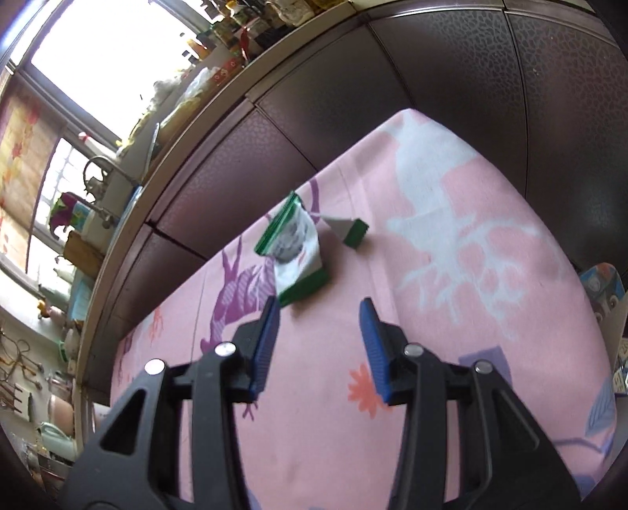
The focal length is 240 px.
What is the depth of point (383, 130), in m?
0.198
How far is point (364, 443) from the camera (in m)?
0.102
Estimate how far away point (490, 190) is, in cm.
11.8
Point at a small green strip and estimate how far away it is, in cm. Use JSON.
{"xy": [356, 234], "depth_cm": 16.3}
